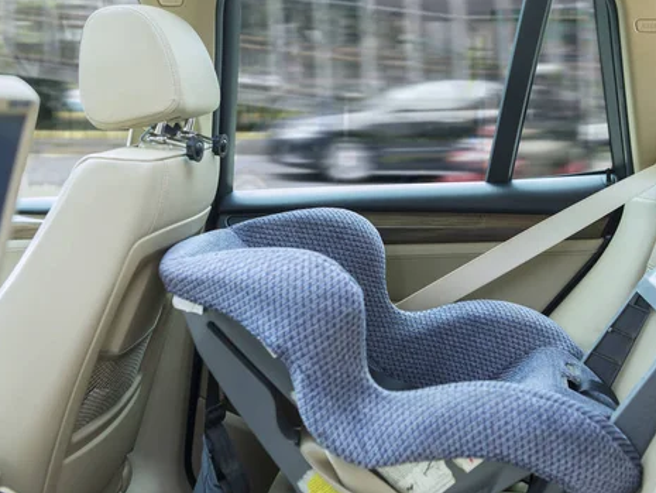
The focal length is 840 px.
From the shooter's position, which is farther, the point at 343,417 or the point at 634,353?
the point at 634,353

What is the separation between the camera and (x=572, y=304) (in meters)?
2.05

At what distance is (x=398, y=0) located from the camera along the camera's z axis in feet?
7.63

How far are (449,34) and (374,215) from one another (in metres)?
0.57

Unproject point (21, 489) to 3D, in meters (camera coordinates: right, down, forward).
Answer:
(-0.51, 0.40, 1.40)

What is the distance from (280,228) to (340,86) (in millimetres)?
766

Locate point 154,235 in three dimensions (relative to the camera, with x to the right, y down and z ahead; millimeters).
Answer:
(-309, -20, 1504)

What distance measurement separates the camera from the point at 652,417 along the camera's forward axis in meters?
1.36

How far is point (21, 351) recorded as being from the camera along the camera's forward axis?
140 centimetres

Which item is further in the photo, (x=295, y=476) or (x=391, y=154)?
(x=391, y=154)

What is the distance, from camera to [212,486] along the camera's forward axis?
1520 millimetres

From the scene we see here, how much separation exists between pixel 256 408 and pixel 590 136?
146 centimetres

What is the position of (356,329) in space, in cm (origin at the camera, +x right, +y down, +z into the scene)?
(4, 13, 128)

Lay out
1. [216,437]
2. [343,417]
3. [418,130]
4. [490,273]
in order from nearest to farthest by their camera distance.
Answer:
[343,417] → [216,437] → [490,273] → [418,130]

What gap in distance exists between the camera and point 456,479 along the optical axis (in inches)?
50.7

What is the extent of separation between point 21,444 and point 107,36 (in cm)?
73

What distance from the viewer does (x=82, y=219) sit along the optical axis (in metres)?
1.42

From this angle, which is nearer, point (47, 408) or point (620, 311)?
point (47, 408)

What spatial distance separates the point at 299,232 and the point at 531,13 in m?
1.03

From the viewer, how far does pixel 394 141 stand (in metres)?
2.40

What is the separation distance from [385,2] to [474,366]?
3.62 feet

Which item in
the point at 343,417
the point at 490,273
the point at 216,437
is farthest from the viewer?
the point at 490,273

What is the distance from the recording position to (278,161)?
240 cm
